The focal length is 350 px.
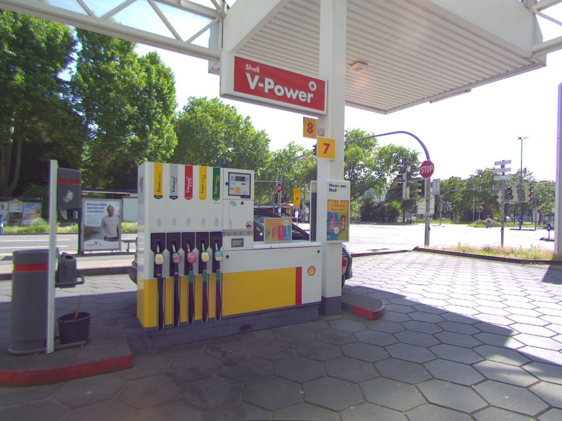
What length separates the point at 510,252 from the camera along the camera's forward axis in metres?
12.4

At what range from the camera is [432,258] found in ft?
37.8

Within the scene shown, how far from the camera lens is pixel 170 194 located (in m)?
3.73

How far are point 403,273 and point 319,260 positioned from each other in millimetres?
4418

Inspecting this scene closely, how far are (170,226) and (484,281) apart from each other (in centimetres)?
699

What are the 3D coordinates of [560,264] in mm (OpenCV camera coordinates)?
(8363, 1541, 10396)

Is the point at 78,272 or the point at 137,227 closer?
the point at 137,227

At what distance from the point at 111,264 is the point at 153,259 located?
620 cm

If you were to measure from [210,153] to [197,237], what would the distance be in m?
51.2

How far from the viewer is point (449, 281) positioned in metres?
7.46

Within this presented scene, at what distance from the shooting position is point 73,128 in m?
31.7

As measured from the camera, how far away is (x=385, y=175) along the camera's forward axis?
73563mm

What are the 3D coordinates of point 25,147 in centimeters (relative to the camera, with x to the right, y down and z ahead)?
(-2931, -691, 3946)

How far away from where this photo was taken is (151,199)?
11.8ft

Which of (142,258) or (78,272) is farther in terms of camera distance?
(78,272)

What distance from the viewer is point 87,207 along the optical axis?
1246 cm

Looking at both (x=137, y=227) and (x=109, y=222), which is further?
(x=109, y=222)

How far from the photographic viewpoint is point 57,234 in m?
20.3

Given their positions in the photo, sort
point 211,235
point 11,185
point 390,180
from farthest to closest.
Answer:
point 390,180 → point 11,185 → point 211,235

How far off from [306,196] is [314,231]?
506 mm

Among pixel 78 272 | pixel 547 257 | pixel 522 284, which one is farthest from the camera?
pixel 547 257

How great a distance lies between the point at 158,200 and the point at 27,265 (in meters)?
1.29

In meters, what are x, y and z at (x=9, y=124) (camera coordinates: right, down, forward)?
(-28.44, -8.64, 36.06)
